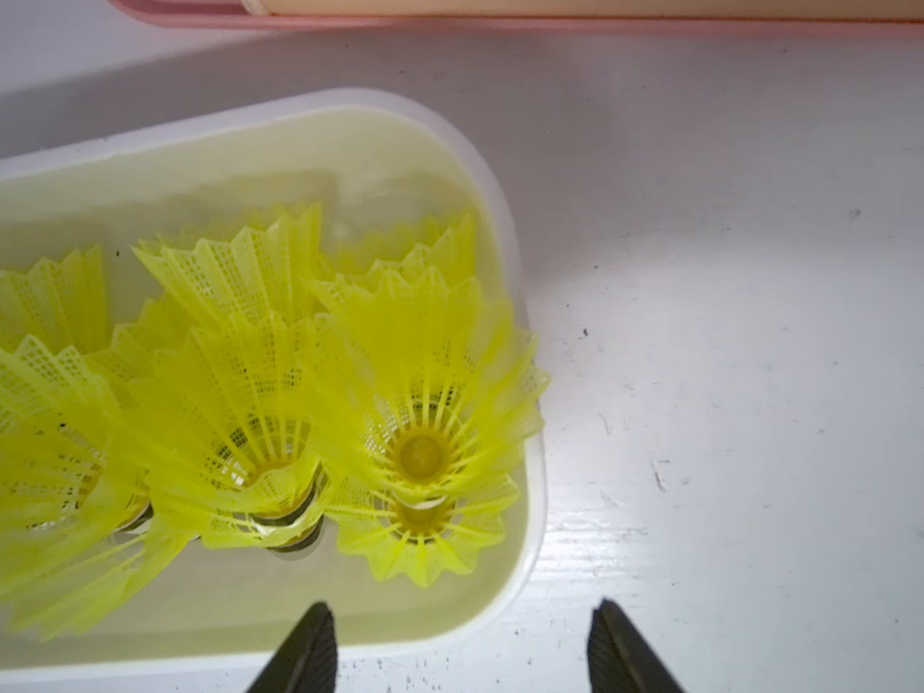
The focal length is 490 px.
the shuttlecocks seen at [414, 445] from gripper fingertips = 59 mm
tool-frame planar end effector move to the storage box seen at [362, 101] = left by 27 mm / up by 84 mm
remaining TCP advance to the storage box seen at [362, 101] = 92 mm
